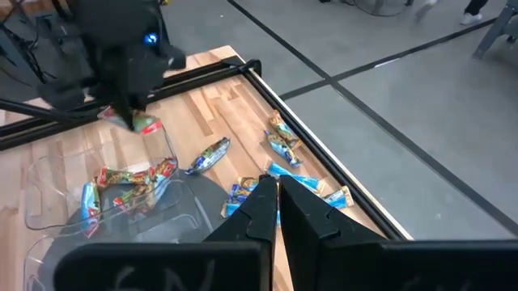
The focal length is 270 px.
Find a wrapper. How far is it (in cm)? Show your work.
Location: (213, 153)
Edges: (190, 174), (229, 139)
Span in the image = sqrt((229 - 190)**2 + (174 - 139)**2) = 52 px
Real span ~ 12.5 cm
Depth = focal length * real span / span in the image = 270 * 12.5 / 52 = 64.9 cm
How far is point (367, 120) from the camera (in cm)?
193.5
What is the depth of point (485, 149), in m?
1.75
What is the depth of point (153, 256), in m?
0.03
